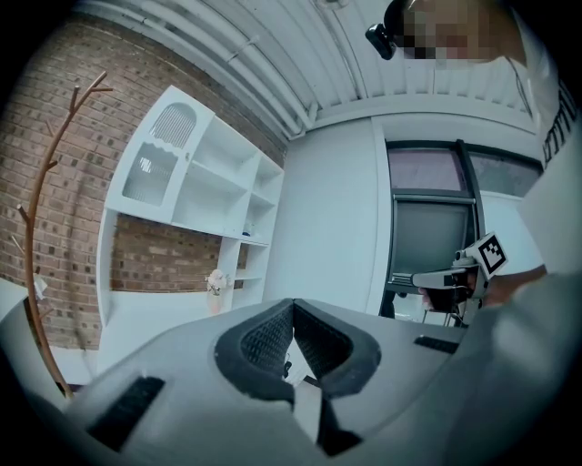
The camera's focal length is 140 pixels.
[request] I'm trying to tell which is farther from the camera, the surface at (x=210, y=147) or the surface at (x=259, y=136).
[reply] The surface at (x=259, y=136)
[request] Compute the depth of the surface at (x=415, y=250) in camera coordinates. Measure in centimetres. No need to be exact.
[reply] 100 centimeters
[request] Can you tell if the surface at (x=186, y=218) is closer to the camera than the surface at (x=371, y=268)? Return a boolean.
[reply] True
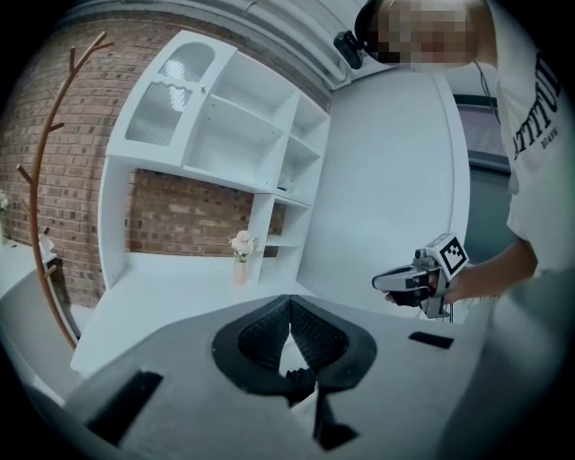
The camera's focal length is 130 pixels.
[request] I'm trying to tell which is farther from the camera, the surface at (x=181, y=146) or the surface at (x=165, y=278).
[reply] The surface at (x=165, y=278)
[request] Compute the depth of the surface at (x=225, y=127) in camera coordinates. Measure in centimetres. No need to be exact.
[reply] 59 centimeters
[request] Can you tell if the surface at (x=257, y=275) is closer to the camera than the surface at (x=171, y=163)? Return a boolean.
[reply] False
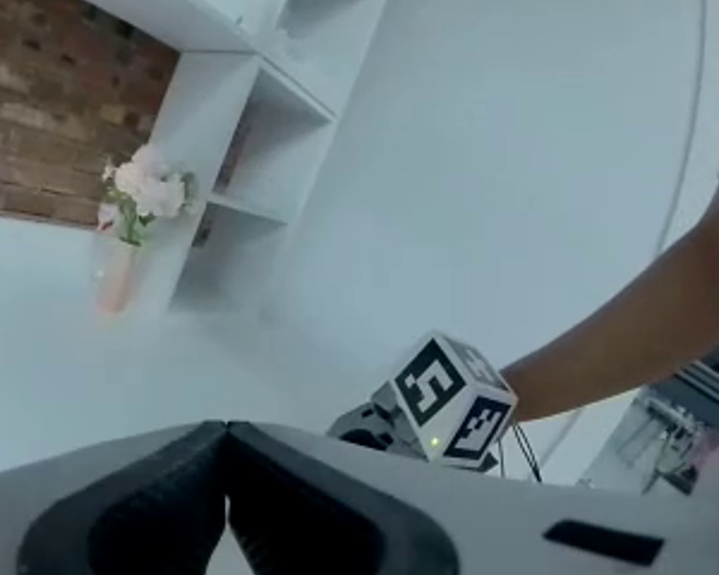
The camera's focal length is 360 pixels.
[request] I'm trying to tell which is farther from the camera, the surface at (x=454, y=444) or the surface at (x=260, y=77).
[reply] The surface at (x=260, y=77)
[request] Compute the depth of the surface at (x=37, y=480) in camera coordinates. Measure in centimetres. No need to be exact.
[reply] 5 centimeters
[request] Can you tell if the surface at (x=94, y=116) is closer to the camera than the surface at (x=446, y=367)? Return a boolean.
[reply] False
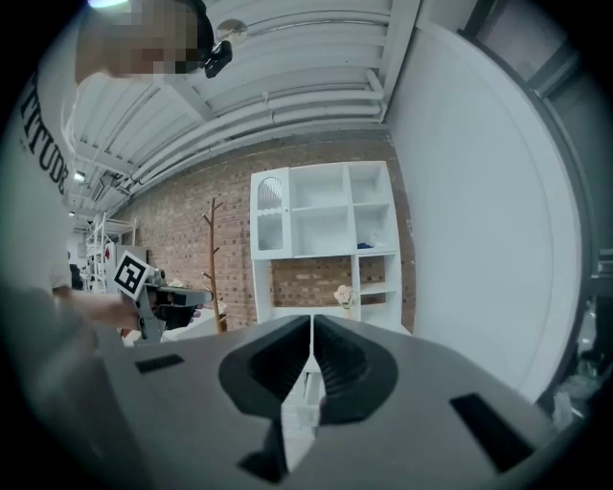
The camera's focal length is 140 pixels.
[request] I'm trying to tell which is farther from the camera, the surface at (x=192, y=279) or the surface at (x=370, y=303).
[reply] The surface at (x=192, y=279)
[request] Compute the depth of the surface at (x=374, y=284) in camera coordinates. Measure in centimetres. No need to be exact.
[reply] 104 centimeters
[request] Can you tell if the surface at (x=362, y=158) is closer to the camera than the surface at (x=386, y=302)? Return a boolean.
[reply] False
